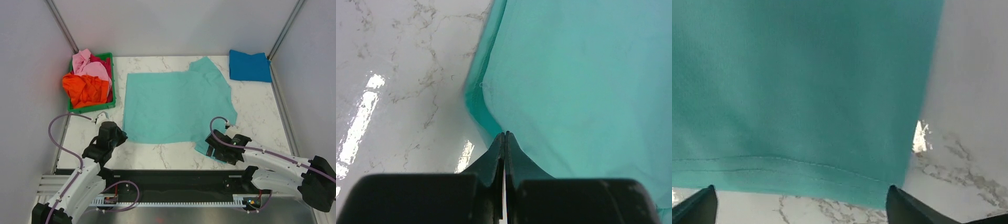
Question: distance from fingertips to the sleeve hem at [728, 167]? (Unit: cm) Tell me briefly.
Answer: Estimated at 4.2 centimetres.

